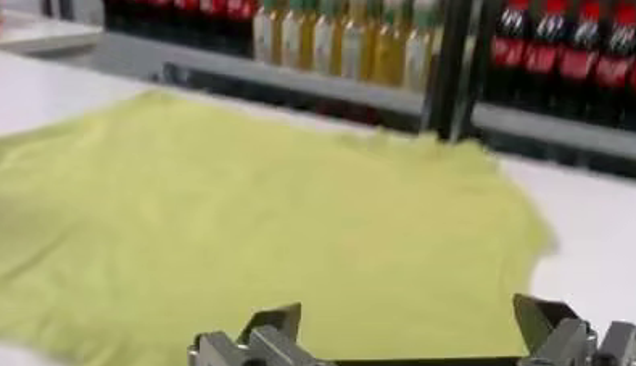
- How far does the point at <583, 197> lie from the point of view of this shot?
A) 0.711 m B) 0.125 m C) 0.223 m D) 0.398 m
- D) 0.398 m
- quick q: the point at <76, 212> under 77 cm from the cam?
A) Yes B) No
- A) Yes
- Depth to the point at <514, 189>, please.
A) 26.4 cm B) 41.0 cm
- B) 41.0 cm
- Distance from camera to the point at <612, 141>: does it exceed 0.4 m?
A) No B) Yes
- B) Yes
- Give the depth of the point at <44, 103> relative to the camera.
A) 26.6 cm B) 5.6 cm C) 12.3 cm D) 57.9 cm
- D) 57.9 cm
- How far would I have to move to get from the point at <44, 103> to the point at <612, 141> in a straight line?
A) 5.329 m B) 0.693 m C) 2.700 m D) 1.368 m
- B) 0.693 m
